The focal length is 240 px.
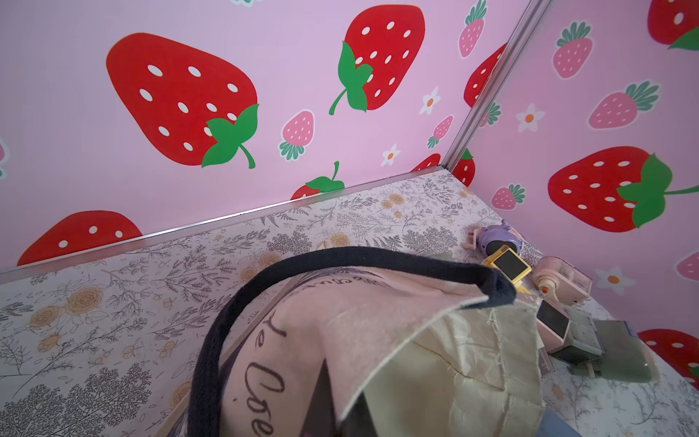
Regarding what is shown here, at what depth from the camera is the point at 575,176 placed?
0.554 metres

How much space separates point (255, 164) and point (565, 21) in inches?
26.89

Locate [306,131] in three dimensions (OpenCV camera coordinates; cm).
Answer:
(-6.7, -16.8, 46.1)

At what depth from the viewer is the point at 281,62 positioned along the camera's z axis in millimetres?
364

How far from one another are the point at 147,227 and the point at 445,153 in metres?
0.760

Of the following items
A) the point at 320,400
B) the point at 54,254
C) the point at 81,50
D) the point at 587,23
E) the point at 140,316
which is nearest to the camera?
the point at 320,400

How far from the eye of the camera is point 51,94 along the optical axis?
10.62 inches

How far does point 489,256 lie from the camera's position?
0.465 metres

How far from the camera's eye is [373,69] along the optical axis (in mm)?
446

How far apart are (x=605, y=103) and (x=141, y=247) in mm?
902

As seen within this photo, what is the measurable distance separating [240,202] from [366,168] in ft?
0.996

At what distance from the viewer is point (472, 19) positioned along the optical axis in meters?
0.481

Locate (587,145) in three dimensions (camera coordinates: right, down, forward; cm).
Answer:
(52.6, -16.3, 52.2)

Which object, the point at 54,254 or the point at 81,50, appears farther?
the point at 54,254

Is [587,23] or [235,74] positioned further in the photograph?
[587,23]

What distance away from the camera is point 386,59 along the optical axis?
17.57 inches

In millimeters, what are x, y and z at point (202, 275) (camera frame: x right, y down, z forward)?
(-228, 76, 399)

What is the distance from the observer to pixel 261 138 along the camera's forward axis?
42.7 centimetres

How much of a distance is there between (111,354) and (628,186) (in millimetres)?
917

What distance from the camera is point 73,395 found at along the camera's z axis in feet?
0.923

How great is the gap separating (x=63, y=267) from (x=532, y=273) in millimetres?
857

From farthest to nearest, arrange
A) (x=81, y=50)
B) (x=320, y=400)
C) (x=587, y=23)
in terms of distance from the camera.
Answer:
(x=587, y=23) → (x=81, y=50) → (x=320, y=400)
